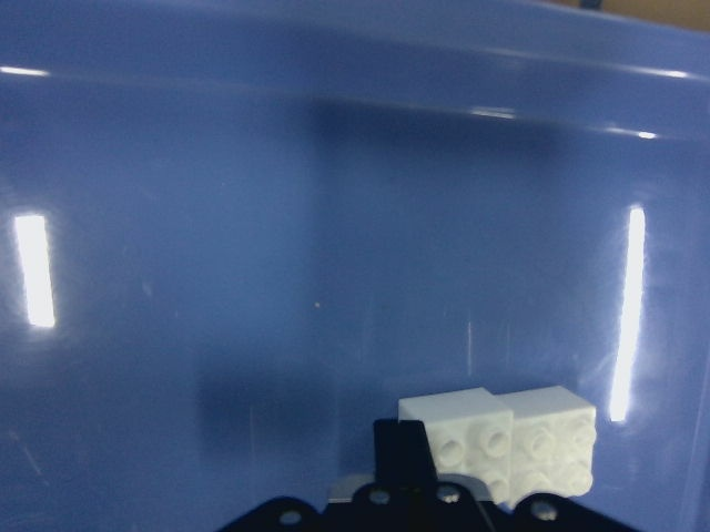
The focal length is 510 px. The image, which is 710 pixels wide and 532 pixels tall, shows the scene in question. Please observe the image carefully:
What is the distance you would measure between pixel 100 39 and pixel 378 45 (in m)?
0.070

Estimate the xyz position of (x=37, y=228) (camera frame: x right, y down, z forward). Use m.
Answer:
(-0.089, -0.011, 0.143)

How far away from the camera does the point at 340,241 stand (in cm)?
16.9

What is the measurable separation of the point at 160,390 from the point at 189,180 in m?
0.065

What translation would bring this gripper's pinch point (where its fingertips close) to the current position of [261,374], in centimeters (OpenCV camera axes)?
(-4.4, -2.3, 0.8)

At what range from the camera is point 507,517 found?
0.111m

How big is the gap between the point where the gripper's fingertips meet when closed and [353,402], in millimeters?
26

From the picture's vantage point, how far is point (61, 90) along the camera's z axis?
13.5 cm

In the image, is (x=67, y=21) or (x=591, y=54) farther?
(x=591, y=54)

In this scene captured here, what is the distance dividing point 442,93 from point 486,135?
2.7cm

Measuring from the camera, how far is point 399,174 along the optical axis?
6.73 inches

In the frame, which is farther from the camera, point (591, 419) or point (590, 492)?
point (590, 492)

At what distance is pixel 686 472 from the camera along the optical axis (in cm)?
23.3

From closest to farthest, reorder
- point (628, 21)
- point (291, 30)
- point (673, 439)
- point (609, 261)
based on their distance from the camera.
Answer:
point (291, 30)
point (628, 21)
point (609, 261)
point (673, 439)

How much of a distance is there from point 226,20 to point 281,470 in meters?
0.139

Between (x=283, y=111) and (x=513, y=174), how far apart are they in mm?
85

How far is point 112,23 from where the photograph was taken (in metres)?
0.122

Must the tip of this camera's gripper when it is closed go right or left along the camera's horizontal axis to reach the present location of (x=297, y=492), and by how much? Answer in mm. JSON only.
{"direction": "left", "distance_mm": 33}

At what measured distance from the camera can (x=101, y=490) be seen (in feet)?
0.520

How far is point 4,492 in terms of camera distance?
0.490 ft

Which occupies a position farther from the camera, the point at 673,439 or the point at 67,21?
the point at 673,439

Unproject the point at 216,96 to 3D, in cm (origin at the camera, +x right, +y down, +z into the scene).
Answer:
(-3.9, -4.7, 14.1)

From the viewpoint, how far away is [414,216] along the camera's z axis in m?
0.175

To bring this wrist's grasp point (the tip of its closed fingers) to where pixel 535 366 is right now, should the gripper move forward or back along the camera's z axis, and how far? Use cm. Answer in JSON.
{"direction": "forward", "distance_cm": 3.9}

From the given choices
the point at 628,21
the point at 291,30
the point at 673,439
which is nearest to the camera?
the point at 291,30

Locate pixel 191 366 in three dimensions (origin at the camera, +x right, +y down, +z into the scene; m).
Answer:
(-0.052, 0.031, 0.161)

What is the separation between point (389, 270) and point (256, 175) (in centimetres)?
5.4
